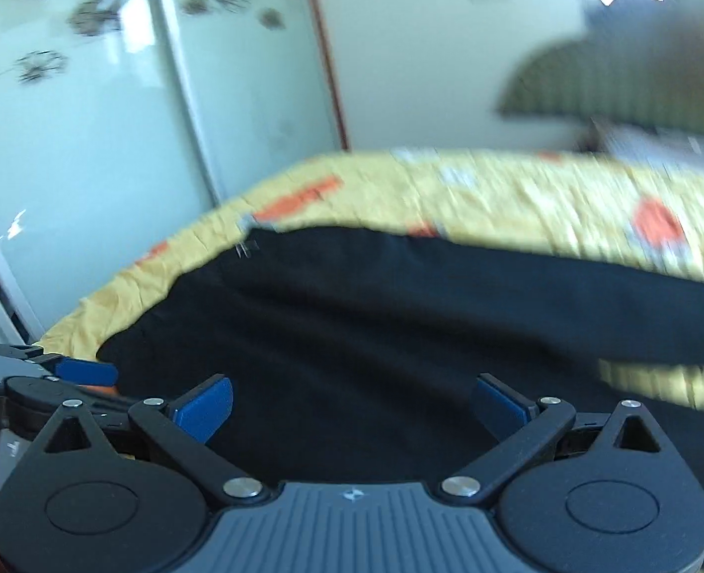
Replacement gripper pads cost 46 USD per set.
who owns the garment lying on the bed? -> can't tell from the photo
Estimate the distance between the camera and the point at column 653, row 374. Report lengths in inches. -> About 7.9 in.
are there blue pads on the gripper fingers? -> yes
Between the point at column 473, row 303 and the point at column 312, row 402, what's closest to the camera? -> The point at column 312, row 402.
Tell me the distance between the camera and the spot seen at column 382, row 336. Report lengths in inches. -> About 11.7 in.
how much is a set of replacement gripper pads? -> A set costs 46 USD.
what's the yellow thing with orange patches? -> a bedspread
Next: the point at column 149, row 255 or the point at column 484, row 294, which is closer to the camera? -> The point at column 484, row 294.
